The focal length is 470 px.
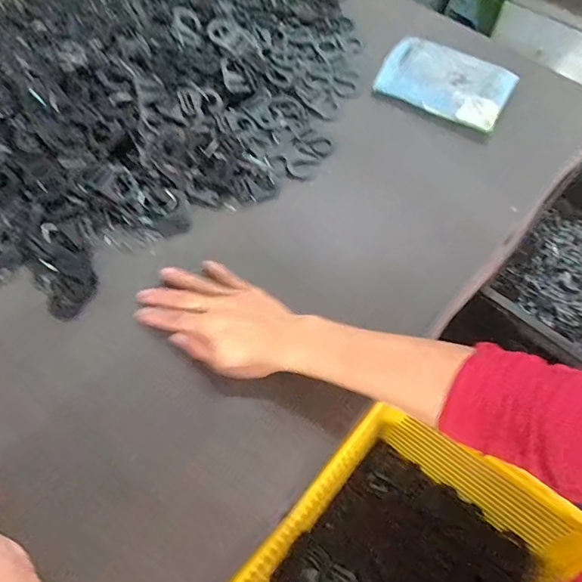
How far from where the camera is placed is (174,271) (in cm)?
46.7

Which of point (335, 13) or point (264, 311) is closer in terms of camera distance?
point (264, 311)

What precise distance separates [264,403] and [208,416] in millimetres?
50

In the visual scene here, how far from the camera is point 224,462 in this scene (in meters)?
0.396

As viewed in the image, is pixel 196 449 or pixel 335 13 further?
pixel 335 13

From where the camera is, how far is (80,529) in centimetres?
35.6

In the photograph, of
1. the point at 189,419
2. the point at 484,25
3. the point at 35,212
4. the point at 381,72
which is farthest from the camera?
the point at 484,25

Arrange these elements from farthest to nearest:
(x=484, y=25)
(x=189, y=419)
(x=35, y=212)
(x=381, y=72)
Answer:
(x=484, y=25) → (x=381, y=72) → (x=35, y=212) → (x=189, y=419)

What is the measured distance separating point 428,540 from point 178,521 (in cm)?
25.0

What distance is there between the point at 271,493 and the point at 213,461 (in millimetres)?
55

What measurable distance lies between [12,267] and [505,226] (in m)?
0.533

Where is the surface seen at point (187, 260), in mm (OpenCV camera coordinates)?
(-111, -33, 506)

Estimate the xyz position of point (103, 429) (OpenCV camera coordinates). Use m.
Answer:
(-0.160, 0.118, 0.401)

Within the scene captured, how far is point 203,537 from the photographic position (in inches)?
14.29

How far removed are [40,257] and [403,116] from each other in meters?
0.460

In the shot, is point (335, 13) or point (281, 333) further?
point (335, 13)

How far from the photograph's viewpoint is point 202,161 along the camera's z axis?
0.529 meters

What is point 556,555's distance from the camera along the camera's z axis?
429 mm

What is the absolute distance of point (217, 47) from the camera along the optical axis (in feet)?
1.989

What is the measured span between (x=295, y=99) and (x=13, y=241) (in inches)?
14.81

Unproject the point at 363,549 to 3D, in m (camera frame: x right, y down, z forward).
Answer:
(0.070, 0.252, 0.457)

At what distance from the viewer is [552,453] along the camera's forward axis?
32.1 cm

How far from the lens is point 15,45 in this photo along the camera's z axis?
1.908 ft
